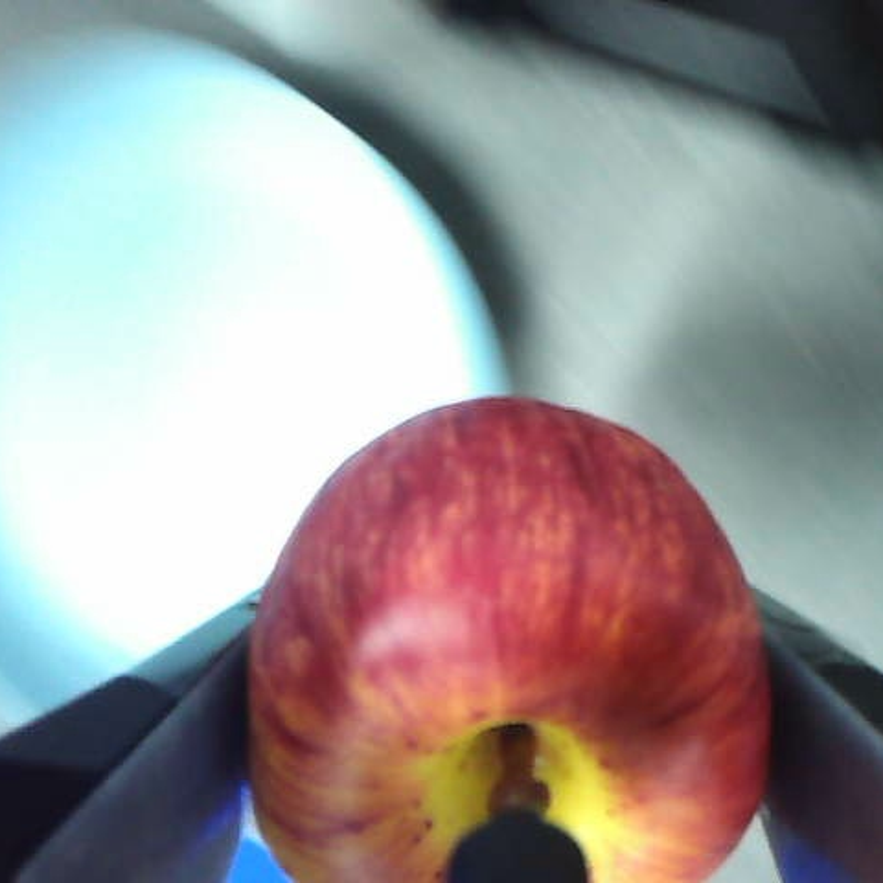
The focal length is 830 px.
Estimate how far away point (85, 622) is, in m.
0.26
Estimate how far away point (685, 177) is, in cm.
22.5
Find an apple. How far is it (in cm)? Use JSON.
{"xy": [512, 644], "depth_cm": 8.3}
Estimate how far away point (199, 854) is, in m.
0.10
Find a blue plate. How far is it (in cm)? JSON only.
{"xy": [160, 350], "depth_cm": 26.2}
